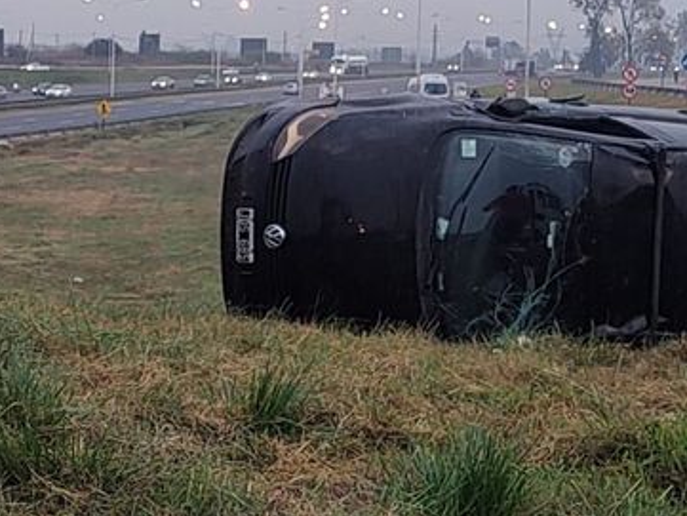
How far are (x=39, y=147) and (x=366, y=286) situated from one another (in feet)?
156

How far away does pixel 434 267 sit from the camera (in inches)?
327

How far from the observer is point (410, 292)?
8.33 m

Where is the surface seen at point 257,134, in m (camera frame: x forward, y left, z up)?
(8.90, 0.55, 0.80)

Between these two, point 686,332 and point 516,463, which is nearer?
point 516,463

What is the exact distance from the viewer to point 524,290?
8.46 metres

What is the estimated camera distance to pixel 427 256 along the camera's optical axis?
8.29 m

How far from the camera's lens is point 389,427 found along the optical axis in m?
4.86

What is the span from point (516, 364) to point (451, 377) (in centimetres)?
61

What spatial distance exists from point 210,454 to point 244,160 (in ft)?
15.4

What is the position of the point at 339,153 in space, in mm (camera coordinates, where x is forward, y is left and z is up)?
(8503, 25, 643)

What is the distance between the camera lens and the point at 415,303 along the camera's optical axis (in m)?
8.33

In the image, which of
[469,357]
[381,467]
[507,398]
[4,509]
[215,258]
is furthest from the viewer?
[215,258]

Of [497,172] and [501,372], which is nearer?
[501,372]

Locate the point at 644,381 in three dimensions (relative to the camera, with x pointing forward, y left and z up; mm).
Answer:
(6467, -1382, -570)

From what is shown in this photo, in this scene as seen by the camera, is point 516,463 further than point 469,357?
No

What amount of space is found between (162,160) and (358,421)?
48.5 m

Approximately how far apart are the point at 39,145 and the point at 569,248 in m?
48.2

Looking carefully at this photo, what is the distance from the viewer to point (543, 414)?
5264mm

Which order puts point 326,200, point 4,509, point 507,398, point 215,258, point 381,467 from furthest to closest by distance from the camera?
point 215,258, point 326,200, point 507,398, point 381,467, point 4,509

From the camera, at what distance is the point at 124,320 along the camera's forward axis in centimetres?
772

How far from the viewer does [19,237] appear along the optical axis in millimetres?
30755

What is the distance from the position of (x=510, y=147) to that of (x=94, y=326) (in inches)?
118
